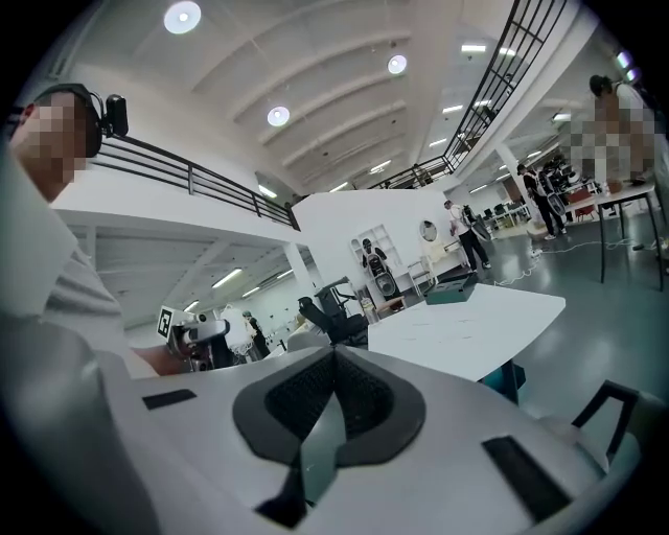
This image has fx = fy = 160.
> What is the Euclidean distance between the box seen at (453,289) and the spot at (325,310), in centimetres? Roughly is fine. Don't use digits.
two hundred forty-two centimetres
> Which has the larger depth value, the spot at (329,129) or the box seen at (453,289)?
the spot at (329,129)
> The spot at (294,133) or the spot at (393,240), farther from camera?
the spot at (294,133)
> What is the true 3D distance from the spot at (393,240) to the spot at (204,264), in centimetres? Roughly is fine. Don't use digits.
four hundred five centimetres
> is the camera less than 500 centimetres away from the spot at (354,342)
yes
